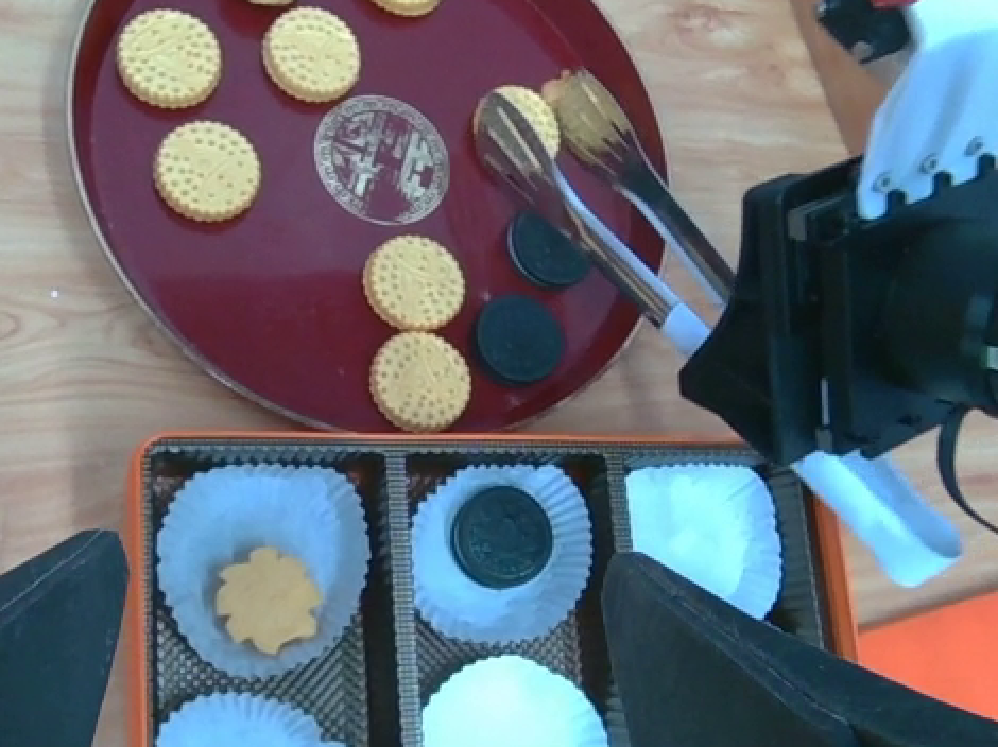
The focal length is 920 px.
[request] Suppose the golden cookie at [207, 164] stays put and the black cookie at [502, 533] is blown toward it. Would the black cookie at [502, 533] drift to the right in the photo?
[reply] No
[request] Does the golden cookie at [207, 164] appear somewhere other than right of the photo's centre?
[reply] Yes
[request] If a spotlight crossed the photo starting at the left edge, would it light the dark red plate at [245, 285] before or after lighting the centre?
[reply] Before
[request] If I push the dark red plate at [245, 285] from its left side, will it move away from the centre or toward the centre of the photo?
[reply] Toward the centre
